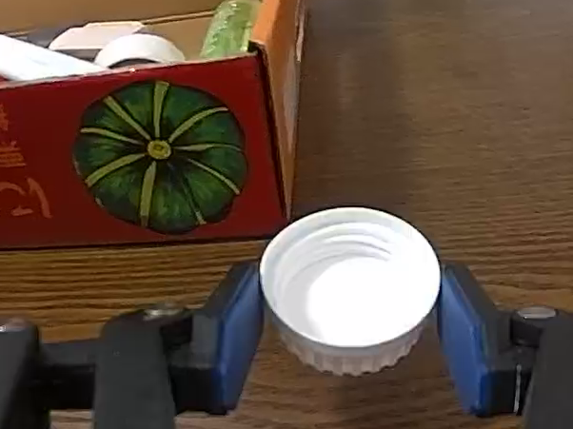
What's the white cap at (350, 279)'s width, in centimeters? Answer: Roughly 3.5 centimeters.
